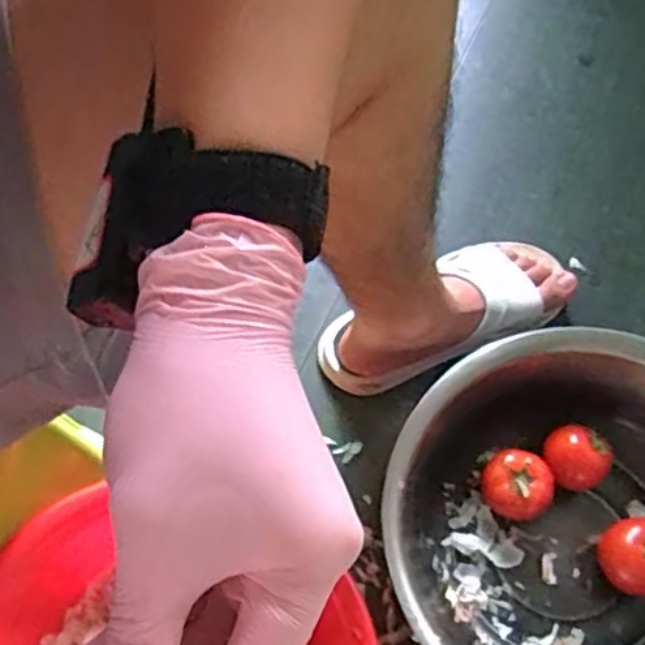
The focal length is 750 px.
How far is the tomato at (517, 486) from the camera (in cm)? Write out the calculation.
Edges: (479, 486), (555, 486)
True span: about 7.6 cm
Span in pixels = 555 - 479 = 76 px
Distance = focal length * true span / span in pixels = 750 * 7.6 / 76 = 75.0 cm
